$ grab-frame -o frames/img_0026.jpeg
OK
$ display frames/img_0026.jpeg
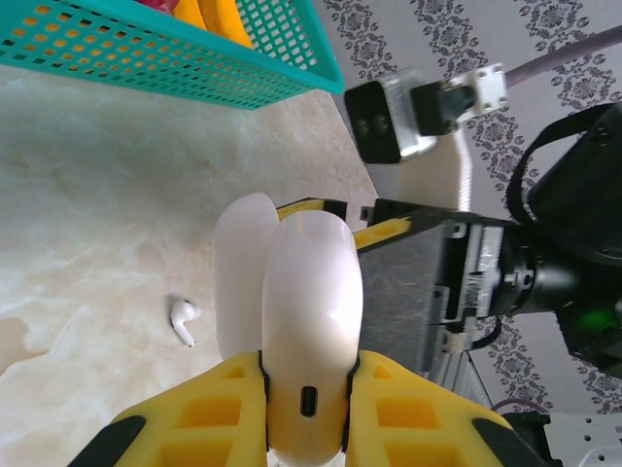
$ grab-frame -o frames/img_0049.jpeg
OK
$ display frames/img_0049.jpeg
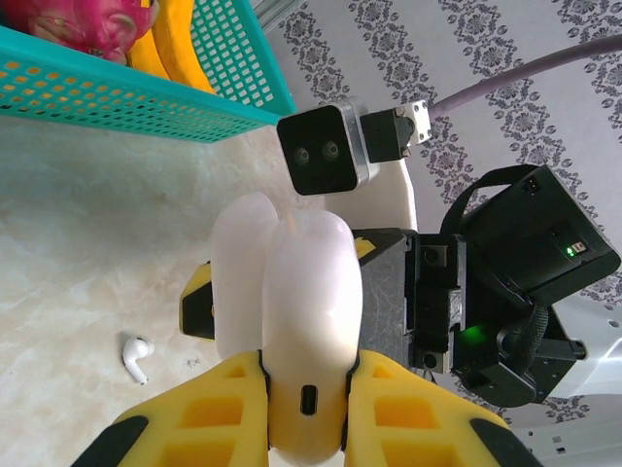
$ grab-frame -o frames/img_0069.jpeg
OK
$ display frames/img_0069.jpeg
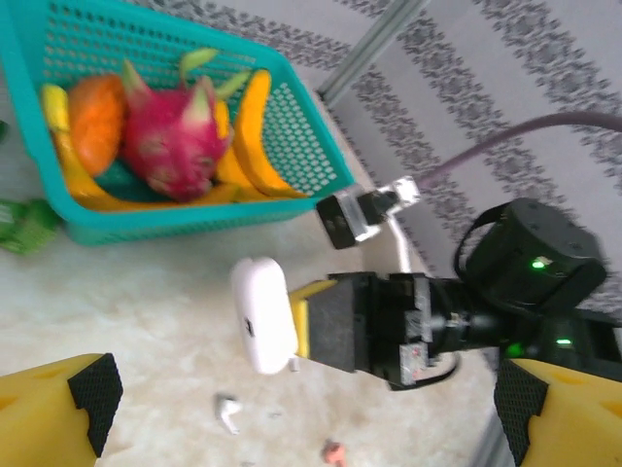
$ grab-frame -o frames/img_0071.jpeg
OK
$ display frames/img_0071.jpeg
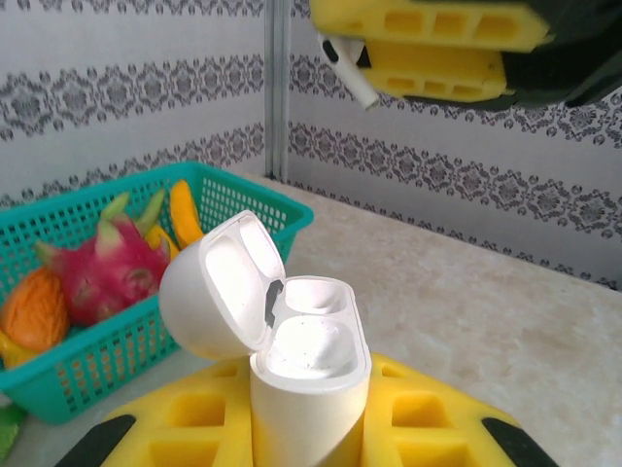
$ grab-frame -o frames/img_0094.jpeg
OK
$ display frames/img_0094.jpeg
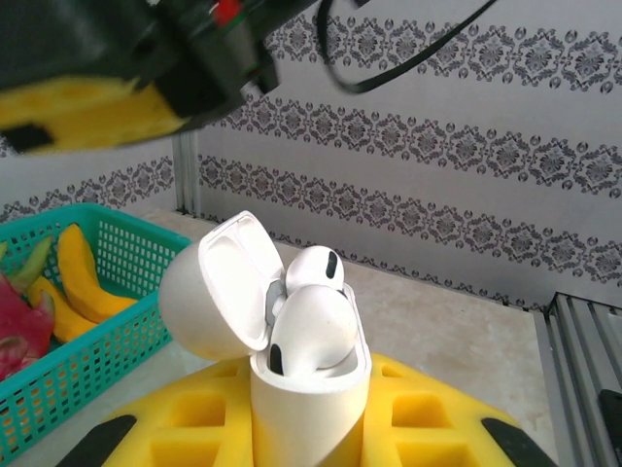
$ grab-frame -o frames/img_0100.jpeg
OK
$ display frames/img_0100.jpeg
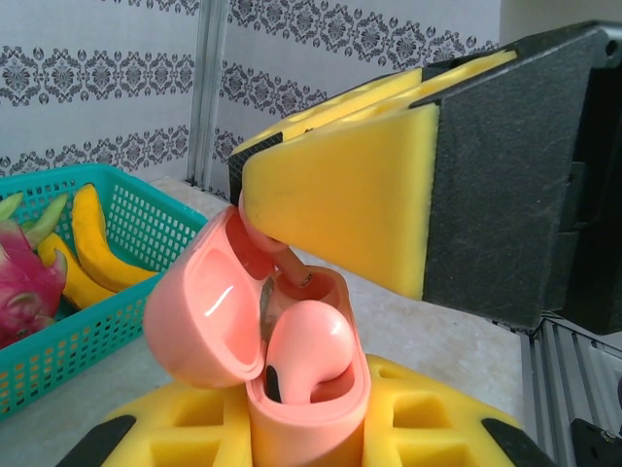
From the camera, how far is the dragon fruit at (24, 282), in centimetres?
33.5 cm
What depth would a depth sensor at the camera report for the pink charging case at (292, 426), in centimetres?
5.6 cm
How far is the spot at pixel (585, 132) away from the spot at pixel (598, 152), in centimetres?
0.5 cm
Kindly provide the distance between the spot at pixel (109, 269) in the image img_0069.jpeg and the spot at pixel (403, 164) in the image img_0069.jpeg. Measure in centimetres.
61.0 cm
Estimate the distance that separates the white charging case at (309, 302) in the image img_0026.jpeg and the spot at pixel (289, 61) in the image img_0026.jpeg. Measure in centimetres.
41.6 cm
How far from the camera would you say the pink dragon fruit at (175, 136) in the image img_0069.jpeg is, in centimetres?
36.6 cm
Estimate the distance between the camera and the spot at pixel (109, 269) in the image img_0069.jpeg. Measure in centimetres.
35.9 cm
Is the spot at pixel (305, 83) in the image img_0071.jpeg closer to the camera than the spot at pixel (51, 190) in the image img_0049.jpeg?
No
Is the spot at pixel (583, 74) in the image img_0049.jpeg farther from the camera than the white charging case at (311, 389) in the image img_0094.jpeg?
Yes
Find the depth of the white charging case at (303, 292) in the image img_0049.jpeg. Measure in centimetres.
7.4 cm
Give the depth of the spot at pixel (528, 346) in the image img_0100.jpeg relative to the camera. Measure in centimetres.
58.0 cm
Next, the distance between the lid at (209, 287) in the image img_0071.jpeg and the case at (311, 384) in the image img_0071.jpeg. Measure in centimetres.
2.2 cm
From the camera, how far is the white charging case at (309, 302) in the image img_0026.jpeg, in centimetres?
7.2 cm
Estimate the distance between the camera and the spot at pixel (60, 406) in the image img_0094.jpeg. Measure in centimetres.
33.2 cm
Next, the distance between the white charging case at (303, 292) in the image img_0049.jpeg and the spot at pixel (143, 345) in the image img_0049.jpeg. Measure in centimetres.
23.6 cm
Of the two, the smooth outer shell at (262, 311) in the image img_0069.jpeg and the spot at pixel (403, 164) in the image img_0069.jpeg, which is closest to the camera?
The smooth outer shell at (262, 311) in the image img_0069.jpeg
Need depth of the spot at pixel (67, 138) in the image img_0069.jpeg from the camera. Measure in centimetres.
32.5 cm
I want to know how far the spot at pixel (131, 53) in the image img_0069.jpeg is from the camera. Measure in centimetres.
43.1 cm
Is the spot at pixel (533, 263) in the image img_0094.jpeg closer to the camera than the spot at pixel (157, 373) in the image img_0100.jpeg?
No
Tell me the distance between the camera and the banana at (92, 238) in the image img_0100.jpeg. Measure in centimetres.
43.6 cm
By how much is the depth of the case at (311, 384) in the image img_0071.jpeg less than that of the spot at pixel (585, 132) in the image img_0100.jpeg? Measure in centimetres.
2.3 cm
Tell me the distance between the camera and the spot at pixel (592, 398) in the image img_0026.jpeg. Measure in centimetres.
66.8 cm
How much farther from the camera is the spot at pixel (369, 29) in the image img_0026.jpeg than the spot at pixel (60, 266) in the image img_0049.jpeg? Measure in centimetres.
44.1 cm
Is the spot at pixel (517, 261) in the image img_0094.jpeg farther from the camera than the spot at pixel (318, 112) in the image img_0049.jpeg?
Yes
